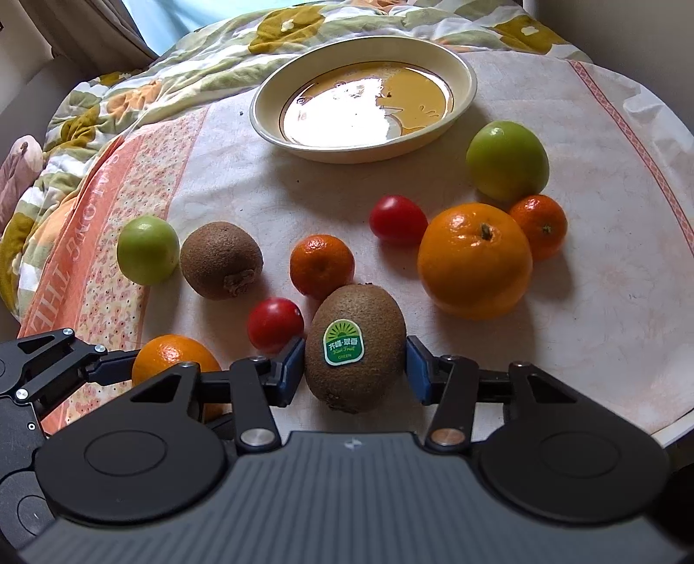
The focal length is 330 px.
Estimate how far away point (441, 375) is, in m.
0.097
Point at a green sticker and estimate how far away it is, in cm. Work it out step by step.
Location: (343, 343)
Edges: (323, 344), (362, 339)
Size in the image = sqrt((362 - 323)^2 + (344 - 339)^2) = 39 px
Actual size: about 1.6 cm
Distance = focal length * actual size / size in the image = 330 * 1.6 / 39 = 13.5 cm
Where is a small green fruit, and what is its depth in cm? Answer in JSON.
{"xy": [507, 159], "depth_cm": 17.1}
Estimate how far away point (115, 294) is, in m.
0.237
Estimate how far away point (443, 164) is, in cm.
22.7
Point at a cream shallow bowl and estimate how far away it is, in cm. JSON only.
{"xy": [427, 55], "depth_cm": 27.0}
